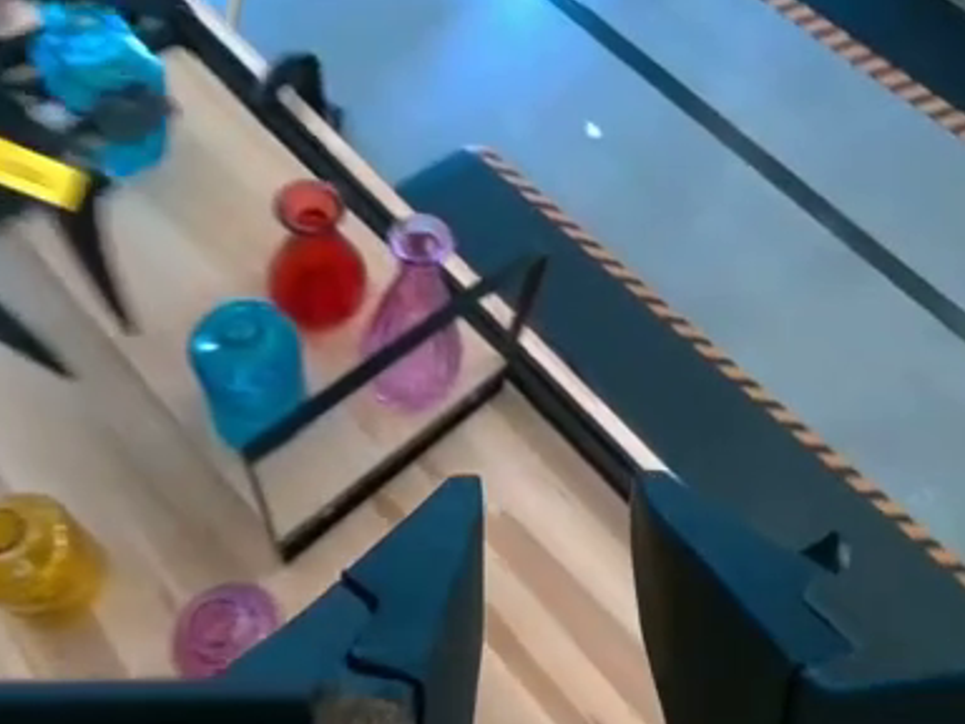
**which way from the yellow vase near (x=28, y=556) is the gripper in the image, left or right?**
right

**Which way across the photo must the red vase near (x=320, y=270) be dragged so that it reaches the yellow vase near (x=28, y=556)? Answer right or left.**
left

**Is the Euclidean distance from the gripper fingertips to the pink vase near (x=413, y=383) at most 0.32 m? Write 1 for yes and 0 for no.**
0

